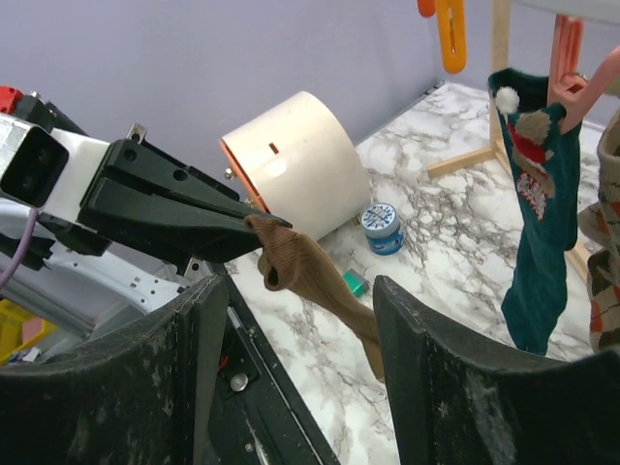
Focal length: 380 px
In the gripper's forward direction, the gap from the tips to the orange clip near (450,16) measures 0.169 metres.
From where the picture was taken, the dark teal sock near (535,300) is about 0.318 metres away.
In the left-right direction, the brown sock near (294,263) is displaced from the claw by 0.005 metres to the left.
